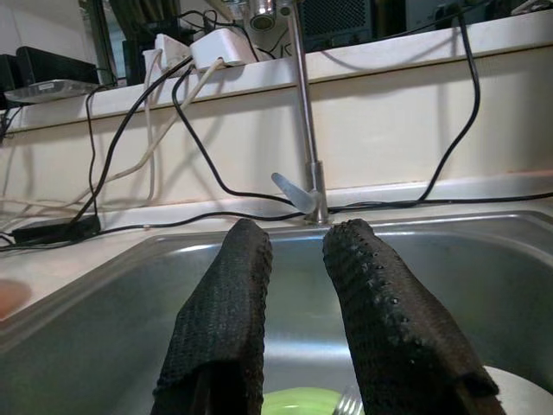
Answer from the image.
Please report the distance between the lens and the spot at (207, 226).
About 21.8 in.
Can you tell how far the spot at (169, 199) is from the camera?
About 23.7 in.
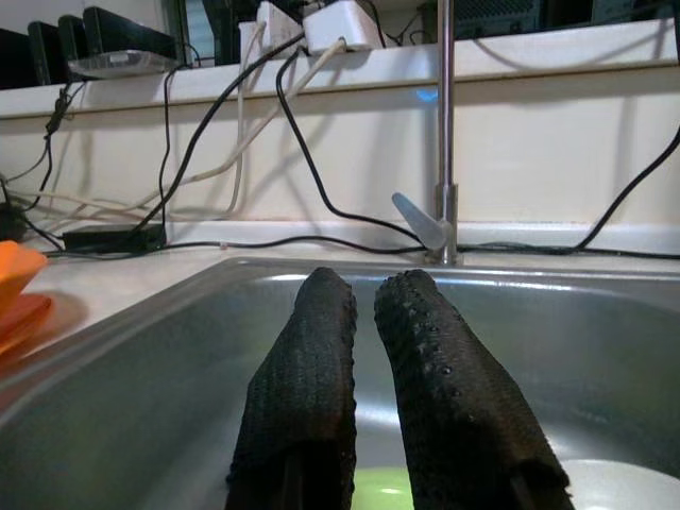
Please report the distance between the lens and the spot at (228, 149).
About 22.4 in.
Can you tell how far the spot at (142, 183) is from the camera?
About 24.4 in.
